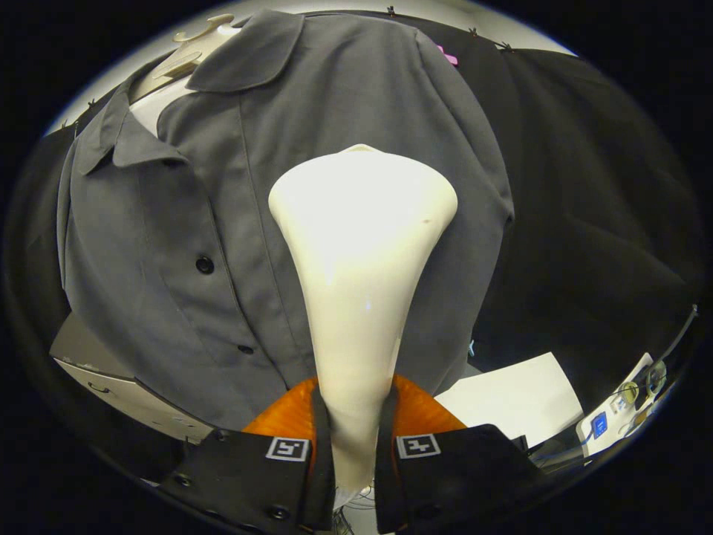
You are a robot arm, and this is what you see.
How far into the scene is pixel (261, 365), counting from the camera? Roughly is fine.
approx. 22 centimeters
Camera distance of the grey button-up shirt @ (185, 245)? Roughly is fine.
approx. 16 centimeters
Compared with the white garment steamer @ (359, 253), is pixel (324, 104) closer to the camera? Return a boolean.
false
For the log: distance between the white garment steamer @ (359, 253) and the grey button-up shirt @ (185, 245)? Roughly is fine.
approx. 16 centimeters
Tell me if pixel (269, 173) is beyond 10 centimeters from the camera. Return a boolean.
true
